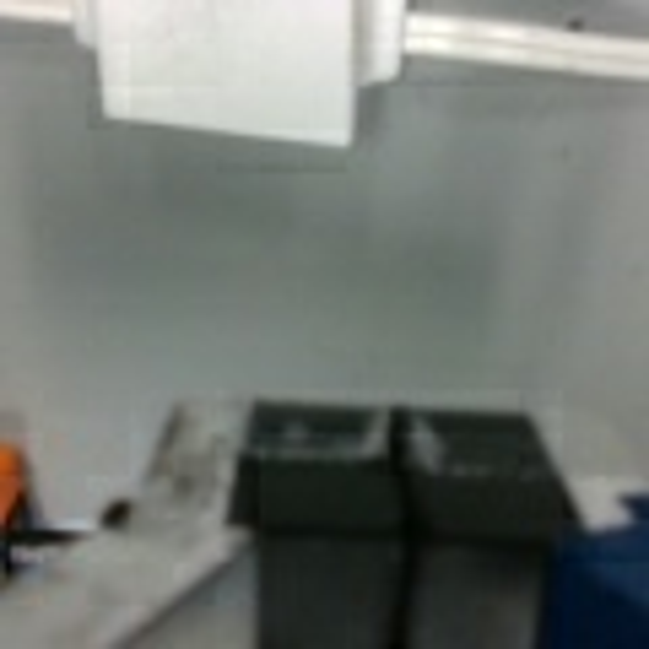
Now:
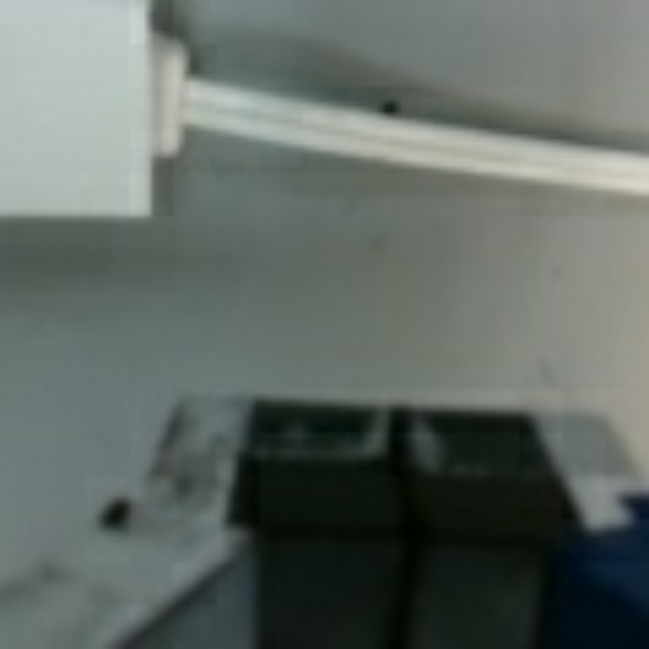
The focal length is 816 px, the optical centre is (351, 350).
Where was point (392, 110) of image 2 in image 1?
[578, 27]
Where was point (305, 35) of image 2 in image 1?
out of view
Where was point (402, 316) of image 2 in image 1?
[584, 222]
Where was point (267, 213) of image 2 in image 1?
[464, 133]
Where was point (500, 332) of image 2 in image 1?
out of view
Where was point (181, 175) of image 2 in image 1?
[392, 105]
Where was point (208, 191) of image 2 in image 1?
[414, 117]
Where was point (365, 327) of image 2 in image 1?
[549, 234]
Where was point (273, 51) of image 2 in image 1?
out of view
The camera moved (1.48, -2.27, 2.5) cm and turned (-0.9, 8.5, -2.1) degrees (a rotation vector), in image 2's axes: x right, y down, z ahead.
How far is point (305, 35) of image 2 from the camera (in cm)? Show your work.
In image 1: out of view, so can't triangulate
Depth: about 13.0 cm
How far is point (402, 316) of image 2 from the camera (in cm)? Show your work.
In image 1: (584, 222)
Lens distortion: small
Corrected for the turn = (584, 222) rotated by (0.9, -8.5, 2.1) degrees = (463, 219)
Shift in y = 219 - 316 = -97 px
Pixels from centre = 219 - 350 = -131 px
Depth = (focal length * move down - pixels from centre * move ahead) / shift = (816 * (-2.27) - (-131) * 2.5) / (-97) = (-1852.32 - (-327.5)) / (-97) = -1524.82 / (-97) = 15.7 cm
